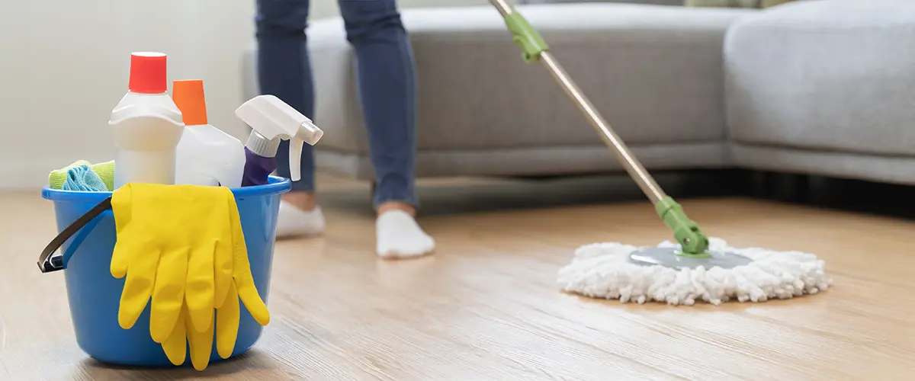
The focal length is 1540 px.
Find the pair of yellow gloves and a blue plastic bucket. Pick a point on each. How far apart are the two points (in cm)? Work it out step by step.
Pair of yellow gloves: at (184, 267), depth ≈ 168.8 cm
Blue plastic bucket: at (107, 289), depth ≈ 173.6 cm
Gap across the image ≈ 9.9 cm
Depth gap = 173.6 - 168.8 = 4.8 cm
Distance = √(gap across the image² + depth gap²) = √(9.9² + 4.8²) = 11.0 cm
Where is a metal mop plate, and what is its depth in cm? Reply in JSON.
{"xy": [685, 260], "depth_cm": 219.8}
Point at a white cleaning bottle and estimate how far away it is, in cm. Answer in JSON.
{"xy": [146, 125], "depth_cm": 169.4}
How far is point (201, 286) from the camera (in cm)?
169.4
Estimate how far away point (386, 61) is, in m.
2.682
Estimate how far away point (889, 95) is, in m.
2.919
